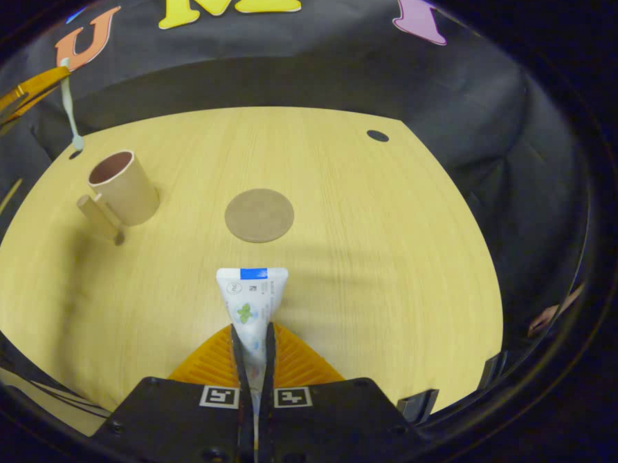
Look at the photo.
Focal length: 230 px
Hey, which is nearer the camera, the spot at pixel (283, 403) or the spot at pixel (133, 146)?
[A] the spot at pixel (283, 403)
[B] the spot at pixel (133, 146)
Answer: A
Give the depth of the spot at pixel (237, 171) relative to the camera.
[A] 32.4 cm
[B] 135.8 cm
[C] 66.4 cm
Answer: A
Distance between the spot at pixel (99, 113) and the spot at pixel (182, 145) please
[A] 5.8 cm
[B] 23.9 cm
[C] 48.2 cm
[D] 11.8 cm
Answer: C
What's the distance from my viewpoint to the spot at pixel (83, 184)?
[A] 18.2 cm
[B] 29.3 cm
Answer: B
Of the spot at pixel (182, 145) and the spot at pixel (108, 183), is the latter farther from the camera?
[A] No
[B] Yes
Answer: A
